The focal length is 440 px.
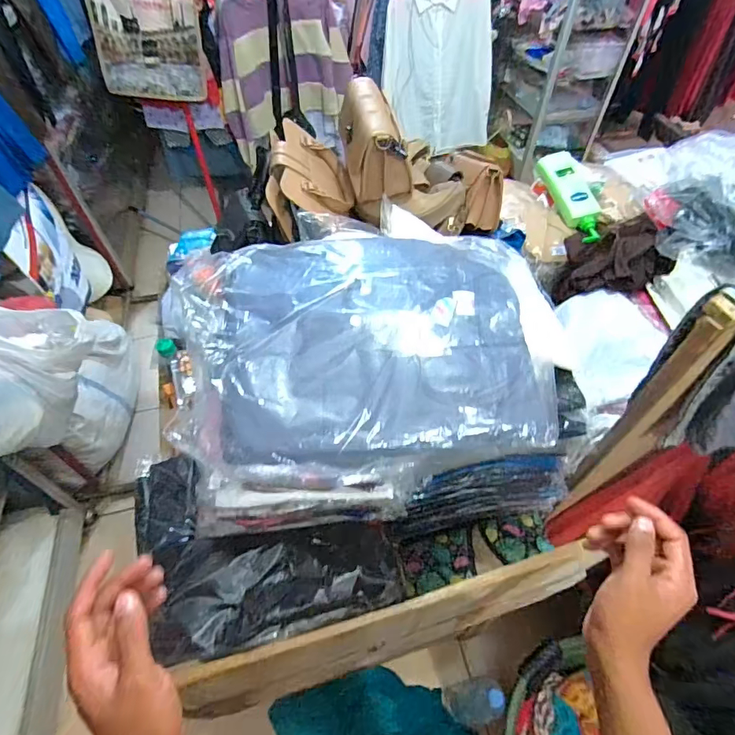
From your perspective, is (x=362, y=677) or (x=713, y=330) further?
(x=362, y=677)

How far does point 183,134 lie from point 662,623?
8.598 ft

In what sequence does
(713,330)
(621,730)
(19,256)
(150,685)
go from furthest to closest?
(19,256), (713,330), (621,730), (150,685)

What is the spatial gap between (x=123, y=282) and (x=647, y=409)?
225.1 centimetres

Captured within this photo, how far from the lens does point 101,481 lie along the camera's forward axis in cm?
149.5

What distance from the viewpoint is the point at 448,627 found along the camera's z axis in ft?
2.159

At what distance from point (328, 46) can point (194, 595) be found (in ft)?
7.309

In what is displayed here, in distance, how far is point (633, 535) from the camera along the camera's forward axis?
15.83 inches

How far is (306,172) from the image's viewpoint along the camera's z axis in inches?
28.69

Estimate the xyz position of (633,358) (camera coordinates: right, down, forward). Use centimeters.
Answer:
(49.6, -1.7, 82.6)

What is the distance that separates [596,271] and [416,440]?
669 millimetres

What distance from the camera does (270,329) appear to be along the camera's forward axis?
0.493 meters

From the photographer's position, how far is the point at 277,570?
1.963 feet

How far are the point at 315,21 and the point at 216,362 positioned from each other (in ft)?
6.848

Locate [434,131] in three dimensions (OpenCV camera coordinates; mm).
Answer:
(352, -1236, 2317)

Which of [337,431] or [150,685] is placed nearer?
[150,685]

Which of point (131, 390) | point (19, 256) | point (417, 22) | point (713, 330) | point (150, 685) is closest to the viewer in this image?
point (150, 685)

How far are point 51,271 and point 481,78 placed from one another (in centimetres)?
202.5

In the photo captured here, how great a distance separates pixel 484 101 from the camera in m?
2.192

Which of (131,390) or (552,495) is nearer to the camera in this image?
(552,495)

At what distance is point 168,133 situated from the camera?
2.256m

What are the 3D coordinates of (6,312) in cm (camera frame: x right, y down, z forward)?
(-82.1, -12.6, 100.8)

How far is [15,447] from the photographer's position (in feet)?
3.341
